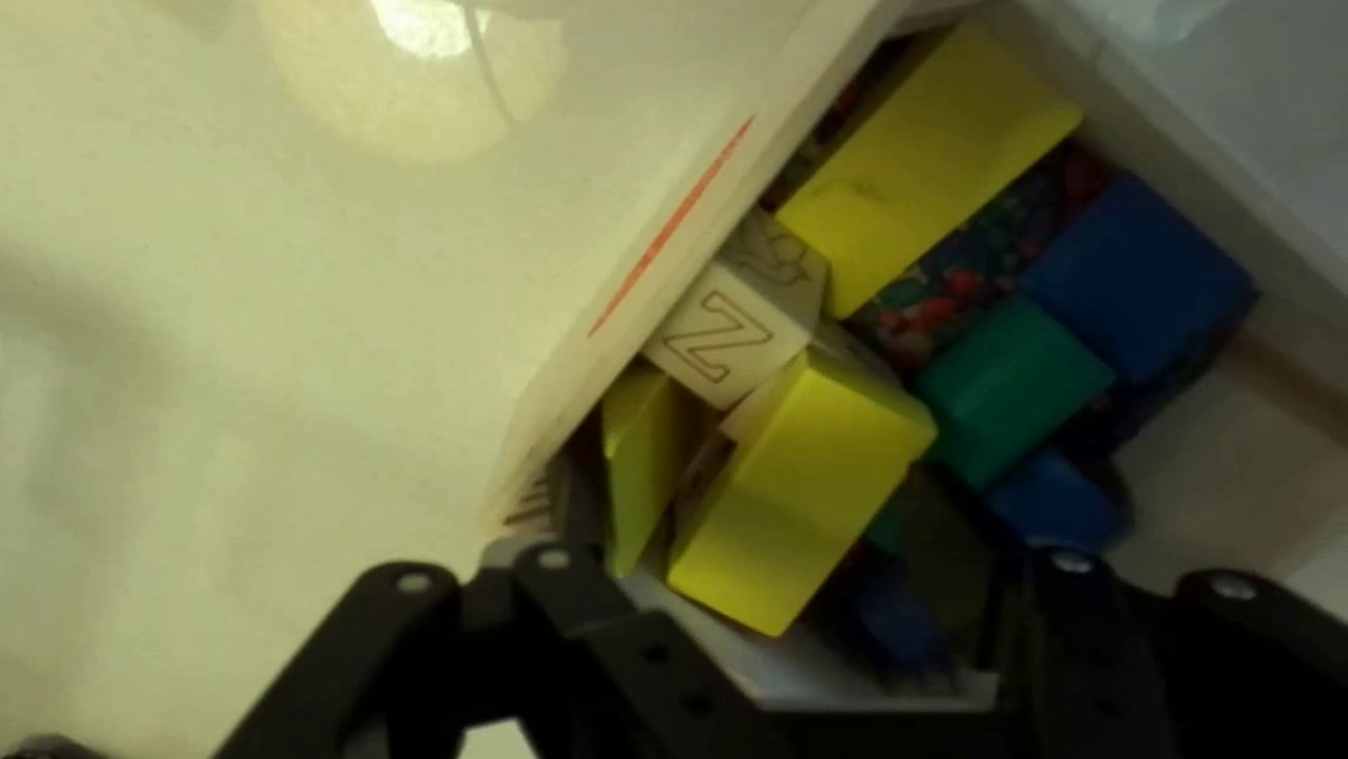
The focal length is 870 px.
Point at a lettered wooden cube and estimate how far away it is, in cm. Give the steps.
Pixel: (737, 328)
Opposite edges: (690, 389), (804, 244)
Size in the image = sqrt((804 - 690)^2 + (389 - 244)^2) = 184 px
Physical size: about 3.8 cm
Distance = focal length * physical size / size in the image = 870 * 3.8 / 184 = 18.0 cm
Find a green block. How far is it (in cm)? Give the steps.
Pixel: (1018, 376)
Opposite edges: (958, 342), (1043, 439)
Size in the image = sqrt((1043 - 958)^2 + (439 - 342)^2) = 129 px
Physical size: about 2.7 cm
Distance = focal length * physical size / size in the image = 870 * 2.7 / 129 = 18.2 cm
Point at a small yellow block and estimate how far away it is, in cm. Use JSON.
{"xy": [659, 420], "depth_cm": 18.1}
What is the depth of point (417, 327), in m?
0.220
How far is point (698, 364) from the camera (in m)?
0.175
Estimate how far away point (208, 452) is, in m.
0.240
